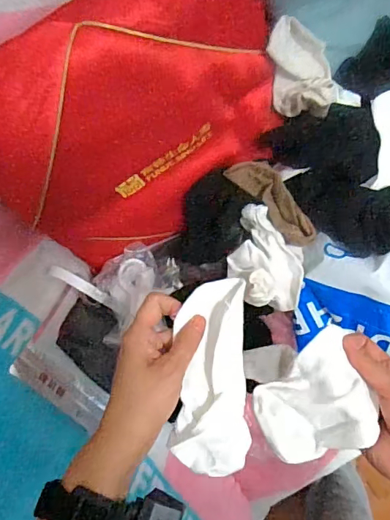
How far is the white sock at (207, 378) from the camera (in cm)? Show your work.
Endpoints: (214, 281), (214, 477)
True span ≈ 15.8 cm
Span in the image = 477 - 281 = 196 px
Focal length ≈ 450 px
Distance from the camera = focal length · true span / span in the image = 450 · 15.8 / 196 = 36.3 cm
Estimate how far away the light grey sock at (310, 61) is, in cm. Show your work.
Endpoints: (290, 16), (290, 117)
True span ≈ 10.7 cm
Span in the image = 117 - 16 = 101 px
Distance from the camera = focal length · true span / span in the image = 450 · 10.7 / 101 = 47.7 cm
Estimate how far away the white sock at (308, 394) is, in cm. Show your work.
Endpoints: (316, 335), (361, 451)
True span ≈ 9.9 cm
Span in the image = √((361 - 316)² + (451 - 335)²) = 124 px
Distance from the camera = focal length · true span / span in the image = 450 · 9.9 / 124 = 35.9 cm
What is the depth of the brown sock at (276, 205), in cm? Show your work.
Endpoints: (240, 163), (312, 241)
True span ≈ 12.4 cm
Span in the image = √((312 - 240)² + (241 - 163)²) = 106 px
Distance from the camera = focal length · true span / span in the image = 450 · 12.4 / 106 = 52.6 cm
